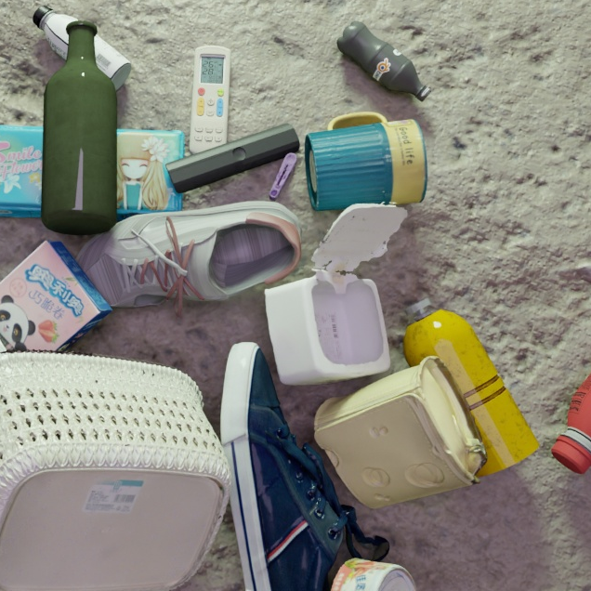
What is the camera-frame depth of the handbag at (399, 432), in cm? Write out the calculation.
Edges: (334, 470), (468, 412)
Physical size across the line of sight ≈ 13.0 cm
Size in the image = √((468 - 334)² + (470 - 412)²) = 146 px
Focal length ≈ 850 px
Depth = focal length · physical size / size in the image = 850 · 13.0 / 146 = 75.7 cm
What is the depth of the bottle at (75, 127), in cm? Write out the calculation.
Edges: (79, 20), (79, 234)
Physical size across the line of sight ≈ 20.7 cm
Size in the image = 234 - 20 = 214 px
Depth = focal length · physical size / size in the image = 850 · 20.7 / 214 = 82.2 cm
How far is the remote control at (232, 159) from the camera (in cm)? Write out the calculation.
Edges: (170, 180), (298, 136)
Physical size across the line of sight ≈ 13.7 cm
Size in the image = √((298 - 170)² + (180 - 136)²) = 135 px
Depth = focal length · physical size / size in the image = 850 · 13.7 / 135 = 86.3 cm
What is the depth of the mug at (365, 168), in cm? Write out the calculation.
Edges: (304, 161), (427, 161)
Physical size across the line of sight ≈ 12.3 cm
Size in the image = 427 - 304 = 123 px
Depth = focal length · physical size / size in the image = 850 · 12.3 / 123 = 85.0 cm
